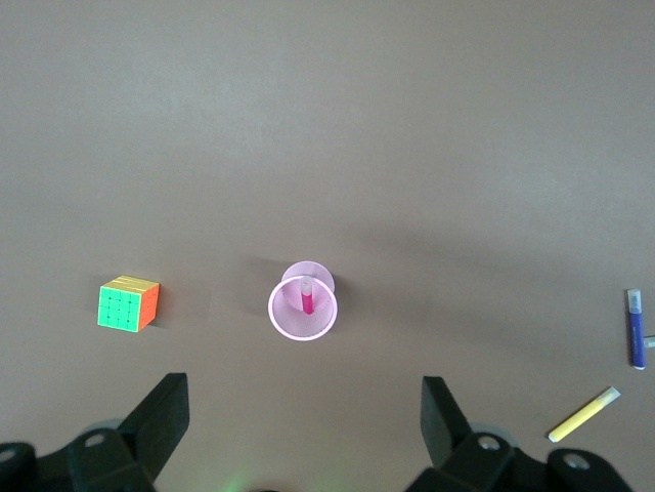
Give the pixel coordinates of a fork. not visible
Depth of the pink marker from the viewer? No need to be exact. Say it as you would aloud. five hundred seventy-two millimetres
